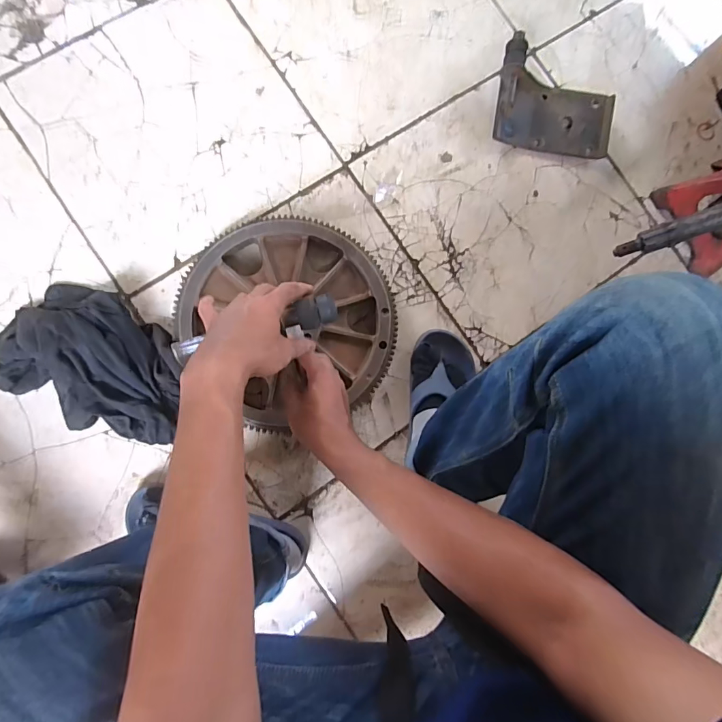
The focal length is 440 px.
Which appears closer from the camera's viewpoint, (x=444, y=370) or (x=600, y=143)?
(x=444, y=370)

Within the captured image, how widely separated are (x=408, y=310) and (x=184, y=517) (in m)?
0.513

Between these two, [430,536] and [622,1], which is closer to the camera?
[430,536]

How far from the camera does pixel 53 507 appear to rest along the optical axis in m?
0.627

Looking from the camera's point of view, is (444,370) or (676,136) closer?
(444,370)

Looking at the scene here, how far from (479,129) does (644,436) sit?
25.40 inches

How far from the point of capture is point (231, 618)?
0.244 metres

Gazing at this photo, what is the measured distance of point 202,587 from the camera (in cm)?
23.9

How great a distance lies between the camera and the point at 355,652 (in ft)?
1.184

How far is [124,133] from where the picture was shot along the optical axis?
690 millimetres

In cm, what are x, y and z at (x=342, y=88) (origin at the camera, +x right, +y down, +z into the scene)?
(-3.1, -45.2, 72.6)

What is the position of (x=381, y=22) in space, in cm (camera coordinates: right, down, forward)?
(3.5, -57.3, 74.1)

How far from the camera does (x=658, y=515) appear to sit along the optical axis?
0.277 meters

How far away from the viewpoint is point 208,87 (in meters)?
0.705

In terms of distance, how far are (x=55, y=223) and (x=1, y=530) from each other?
17.70 inches

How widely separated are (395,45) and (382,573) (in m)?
0.855

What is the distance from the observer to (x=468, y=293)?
0.718m

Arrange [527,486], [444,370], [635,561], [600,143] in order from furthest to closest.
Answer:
[600,143] → [444,370] → [527,486] → [635,561]

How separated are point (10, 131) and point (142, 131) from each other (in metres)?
0.196

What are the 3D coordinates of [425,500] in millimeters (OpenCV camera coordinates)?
(53, 115, 360)

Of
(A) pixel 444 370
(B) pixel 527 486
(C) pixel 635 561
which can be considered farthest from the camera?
(A) pixel 444 370

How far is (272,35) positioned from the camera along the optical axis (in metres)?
0.724

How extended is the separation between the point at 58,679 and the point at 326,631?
1.607ft
